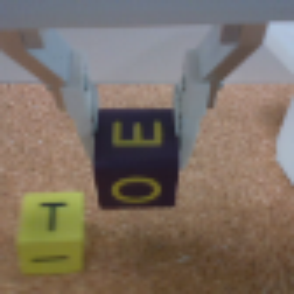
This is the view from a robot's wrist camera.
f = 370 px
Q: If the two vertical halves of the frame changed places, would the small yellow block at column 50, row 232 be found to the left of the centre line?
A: no
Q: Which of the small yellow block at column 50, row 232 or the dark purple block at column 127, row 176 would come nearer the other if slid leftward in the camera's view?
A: the dark purple block
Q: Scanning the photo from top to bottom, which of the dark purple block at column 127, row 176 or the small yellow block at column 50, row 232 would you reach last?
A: the small yellow block
